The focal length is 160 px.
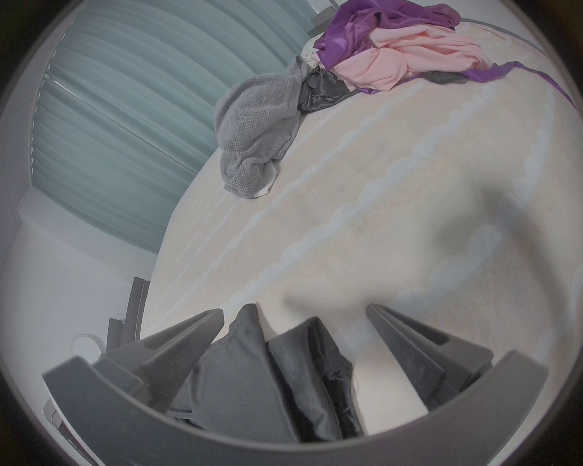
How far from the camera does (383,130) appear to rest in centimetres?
12.3

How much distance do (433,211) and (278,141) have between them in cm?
22.0

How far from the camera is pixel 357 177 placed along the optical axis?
0.123 m

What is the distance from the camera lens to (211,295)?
19.4cm

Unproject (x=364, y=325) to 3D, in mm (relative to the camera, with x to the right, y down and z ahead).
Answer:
(42, 53, 78)

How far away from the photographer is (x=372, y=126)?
134mm

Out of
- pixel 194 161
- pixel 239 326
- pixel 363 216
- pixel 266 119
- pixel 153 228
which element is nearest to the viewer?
pixel 363 216

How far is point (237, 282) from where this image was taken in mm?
168

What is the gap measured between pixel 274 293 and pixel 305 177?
0.123m

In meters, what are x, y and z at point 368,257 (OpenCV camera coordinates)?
(0.049, 0.016, 0.093)

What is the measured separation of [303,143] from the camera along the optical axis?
0.205 metres

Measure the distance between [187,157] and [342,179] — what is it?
156.5 centimetres

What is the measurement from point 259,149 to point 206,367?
29.0 centimetres

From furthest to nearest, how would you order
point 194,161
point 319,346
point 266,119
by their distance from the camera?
point 194,161
point 266,119
point 319,346

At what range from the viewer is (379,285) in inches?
3.23

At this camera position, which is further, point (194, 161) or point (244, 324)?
point (194, 161)

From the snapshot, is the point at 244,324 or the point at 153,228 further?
the point at 153,228

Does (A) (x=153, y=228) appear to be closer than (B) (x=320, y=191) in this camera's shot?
No

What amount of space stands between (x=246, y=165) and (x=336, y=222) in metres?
0.131

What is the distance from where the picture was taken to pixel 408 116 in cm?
10.9

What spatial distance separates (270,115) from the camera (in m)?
0.200

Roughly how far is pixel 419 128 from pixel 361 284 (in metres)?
0.142

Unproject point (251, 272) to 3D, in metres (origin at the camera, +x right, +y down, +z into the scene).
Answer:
(-0.041, 0.041, 0.158)
